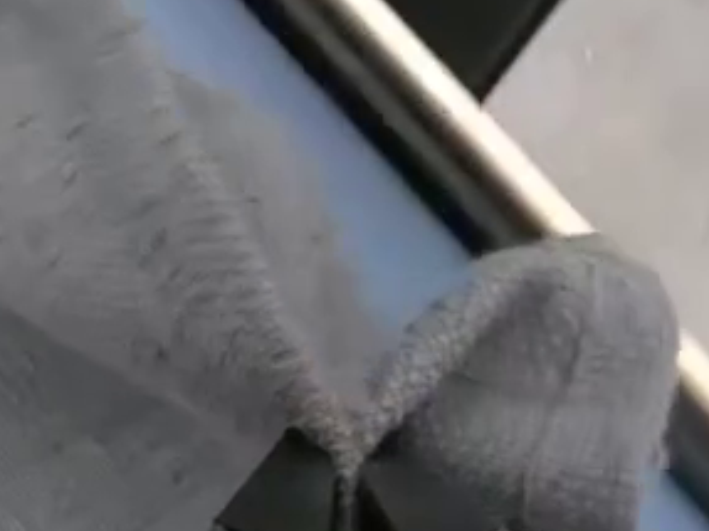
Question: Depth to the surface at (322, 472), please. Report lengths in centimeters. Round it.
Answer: 9 cm

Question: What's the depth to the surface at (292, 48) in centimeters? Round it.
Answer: 33 cm

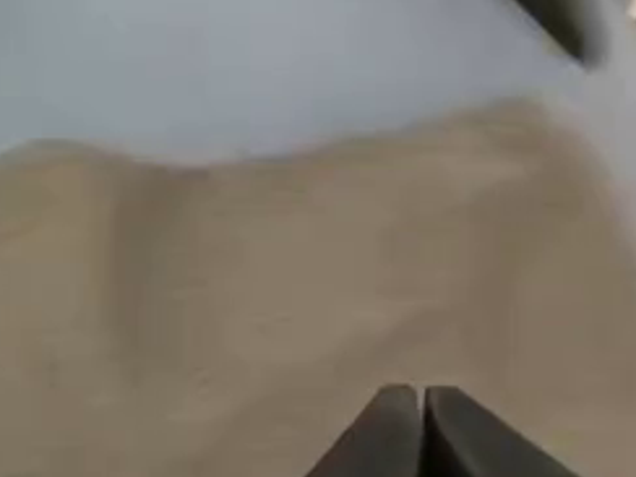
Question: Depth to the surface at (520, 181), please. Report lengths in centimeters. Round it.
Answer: 32 cm

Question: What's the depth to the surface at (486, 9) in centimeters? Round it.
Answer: 40 cm

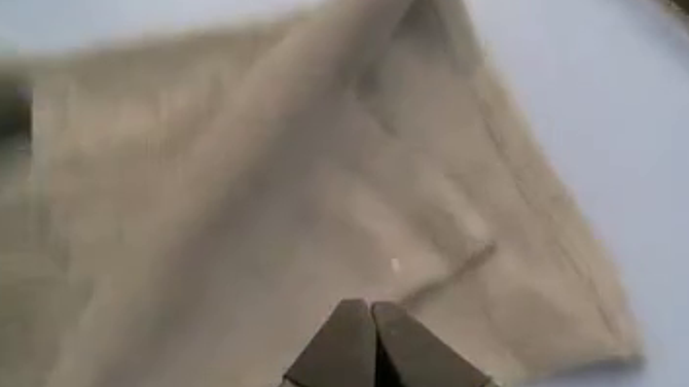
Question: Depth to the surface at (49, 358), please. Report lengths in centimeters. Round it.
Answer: 22 cm

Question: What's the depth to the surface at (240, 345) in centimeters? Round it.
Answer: 23 cm

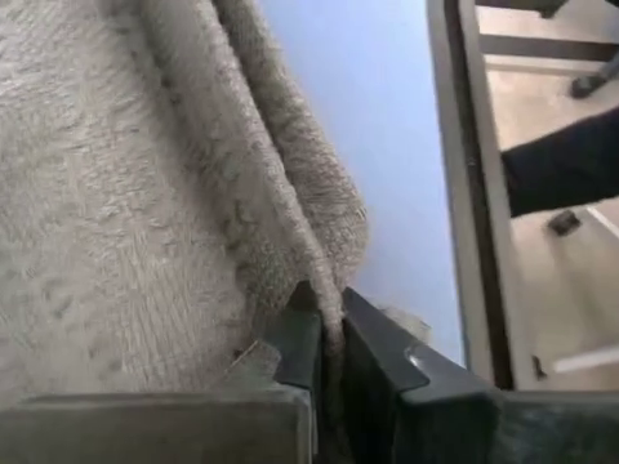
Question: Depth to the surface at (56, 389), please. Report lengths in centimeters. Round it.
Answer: 10 cm

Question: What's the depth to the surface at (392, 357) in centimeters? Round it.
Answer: 7 cm

